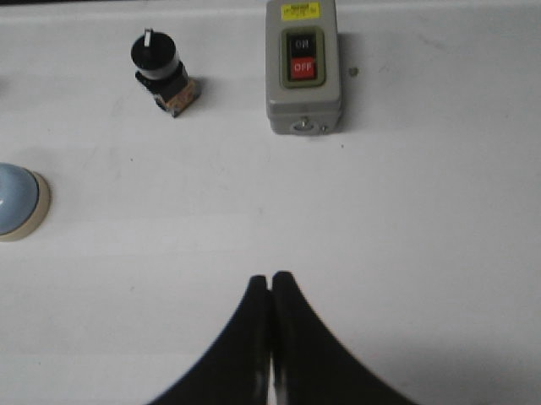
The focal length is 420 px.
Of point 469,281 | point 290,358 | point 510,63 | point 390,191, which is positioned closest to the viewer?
point 290,358

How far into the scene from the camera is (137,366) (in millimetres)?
306

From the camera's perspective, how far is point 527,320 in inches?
11.64

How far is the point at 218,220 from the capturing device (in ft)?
1.117

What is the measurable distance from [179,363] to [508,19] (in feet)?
1.352

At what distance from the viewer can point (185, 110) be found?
1.242ft

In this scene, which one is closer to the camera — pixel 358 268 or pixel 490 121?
pixel 358 268

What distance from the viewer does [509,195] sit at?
0.329 meters

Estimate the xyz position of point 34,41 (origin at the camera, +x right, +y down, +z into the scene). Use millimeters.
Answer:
(-233, -151, 418)

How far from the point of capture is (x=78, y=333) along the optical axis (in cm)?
31.6

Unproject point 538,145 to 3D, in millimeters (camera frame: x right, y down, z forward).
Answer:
(221, -39, 342)

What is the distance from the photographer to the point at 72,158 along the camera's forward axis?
1.211 ft

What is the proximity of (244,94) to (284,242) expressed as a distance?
0.469ft

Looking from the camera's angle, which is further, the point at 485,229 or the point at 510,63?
the point at 510,63

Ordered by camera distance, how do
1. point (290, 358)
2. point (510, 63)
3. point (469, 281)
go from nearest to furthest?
point (290, 358), point (469, 281), point (510, 63)

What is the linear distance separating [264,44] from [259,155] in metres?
0.117

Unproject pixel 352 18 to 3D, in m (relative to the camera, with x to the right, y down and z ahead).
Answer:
(0.081, -0.167, 0.401)

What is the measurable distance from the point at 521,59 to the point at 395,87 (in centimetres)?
11.5

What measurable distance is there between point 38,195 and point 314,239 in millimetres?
227

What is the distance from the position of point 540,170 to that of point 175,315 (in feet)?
1.012

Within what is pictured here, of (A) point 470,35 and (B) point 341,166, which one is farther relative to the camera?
(A) point 470,35

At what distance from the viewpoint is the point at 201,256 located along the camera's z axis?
331mm

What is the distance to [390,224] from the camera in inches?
12.91
